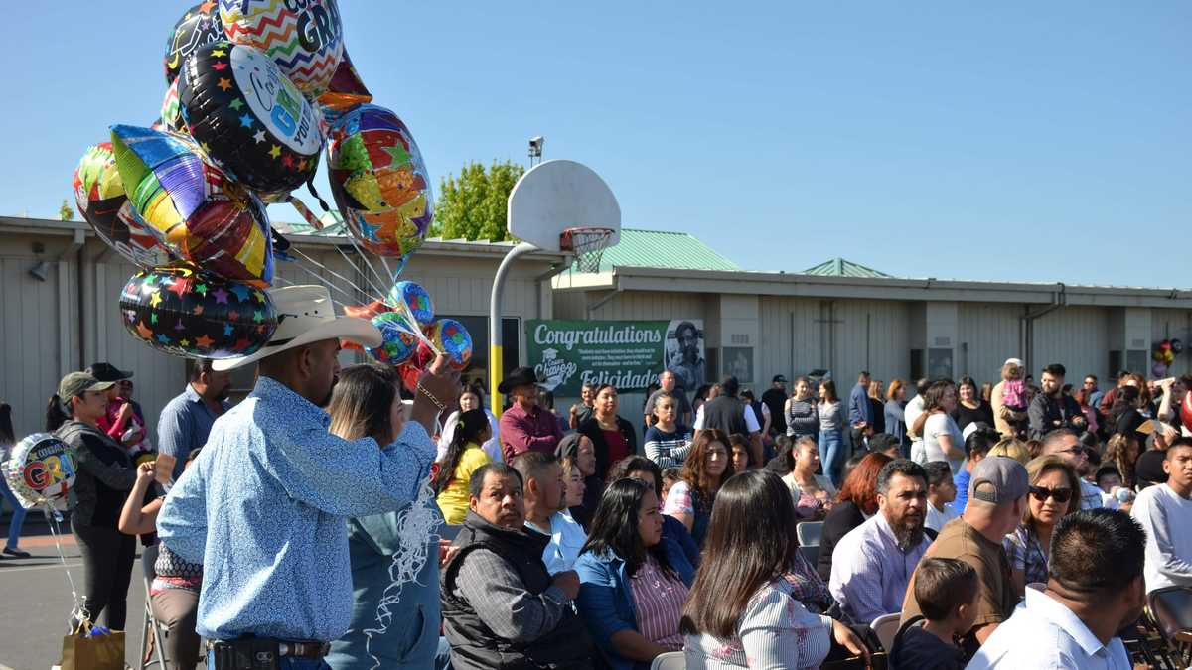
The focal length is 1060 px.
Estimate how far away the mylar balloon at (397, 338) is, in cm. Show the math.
Opposite edges: (393, 311), (393, 365)
Physical span ≈ 27.1 cm
Span in the image = 365 - 311 = 54 px
Depth = focal length · physical span / span in the image = 1060 · 27.1 / 54 = 532.0 cm
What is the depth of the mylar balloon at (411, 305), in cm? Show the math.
Opposite edges: (391, 287), (434, 318)
Physical span ≈ 29.5 cm
Span in the image = √((434 - 391)² + (318 - 287)²) = 53 px
Depth = focal length · physical span / span in the image = 1060 · 29.5 / 53 = 590.0 cm
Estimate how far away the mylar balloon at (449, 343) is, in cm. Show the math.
Opposite edges: (453, 318), (453, 366)
Physical span ≈ 26.2 cm
Span in the image = 366 - 318 = 48 px
Depth = focal length · physical span / span in the image = 1060 · 26.2 / 48 = 578.6 cm
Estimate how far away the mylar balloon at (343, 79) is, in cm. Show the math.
Opposite edges: (342, 51), (370, 102)
Physical span ≈ 27.1 cm
Span in the image = √((370 - 342)² + (102 - 51)²) = 58 px
Depth = focal length · physical span / span in the image = 1060 · 27.1 / 58 = 495.3 cm
